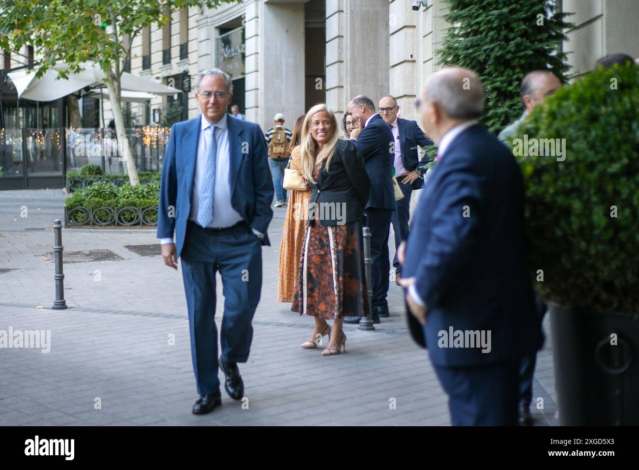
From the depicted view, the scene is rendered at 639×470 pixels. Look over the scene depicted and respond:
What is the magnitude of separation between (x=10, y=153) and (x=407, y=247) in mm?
25913

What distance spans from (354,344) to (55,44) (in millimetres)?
12621

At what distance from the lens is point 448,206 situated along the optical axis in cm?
320

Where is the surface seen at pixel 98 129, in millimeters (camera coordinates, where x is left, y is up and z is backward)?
(7024, 3368, -27359)

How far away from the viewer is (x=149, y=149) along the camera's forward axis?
90.0ft

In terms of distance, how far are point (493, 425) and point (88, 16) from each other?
15.6 meters

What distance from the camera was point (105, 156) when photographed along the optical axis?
27.0 meters

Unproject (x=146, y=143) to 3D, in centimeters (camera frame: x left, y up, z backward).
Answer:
(551, 290, -2736)

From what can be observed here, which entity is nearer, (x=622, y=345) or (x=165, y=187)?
(x=622, y=345)

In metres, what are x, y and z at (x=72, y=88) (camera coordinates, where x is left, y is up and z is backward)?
(6.71, 3.97, -23.34)

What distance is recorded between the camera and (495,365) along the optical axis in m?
3.30

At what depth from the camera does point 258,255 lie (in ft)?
18.1

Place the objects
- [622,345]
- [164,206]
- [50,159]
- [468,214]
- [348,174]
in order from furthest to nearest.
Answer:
[50,159]
[348,174]
[164,206]
[622,345]
[468,214]

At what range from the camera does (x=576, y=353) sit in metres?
3.89

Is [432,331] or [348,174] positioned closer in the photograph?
[432,331]

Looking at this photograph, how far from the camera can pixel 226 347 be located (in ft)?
18.4

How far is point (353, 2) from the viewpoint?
1928 cm

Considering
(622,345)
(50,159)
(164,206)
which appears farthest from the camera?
(50,159)

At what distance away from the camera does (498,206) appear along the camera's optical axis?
128 inches

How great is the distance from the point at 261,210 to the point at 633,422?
8.67ft

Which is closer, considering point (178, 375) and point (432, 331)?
point (432, 331)

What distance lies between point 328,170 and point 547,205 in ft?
11.4

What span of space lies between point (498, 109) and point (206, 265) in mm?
3200
